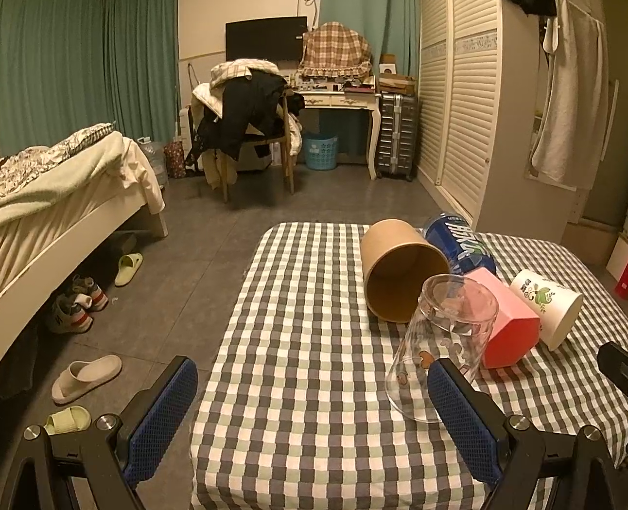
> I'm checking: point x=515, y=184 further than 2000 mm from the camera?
nope
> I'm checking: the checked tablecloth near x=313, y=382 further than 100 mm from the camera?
yep
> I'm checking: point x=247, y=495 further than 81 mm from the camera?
yep
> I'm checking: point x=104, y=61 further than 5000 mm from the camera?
nope
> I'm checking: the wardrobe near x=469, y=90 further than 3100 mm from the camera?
nope
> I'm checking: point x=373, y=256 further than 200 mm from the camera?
yep
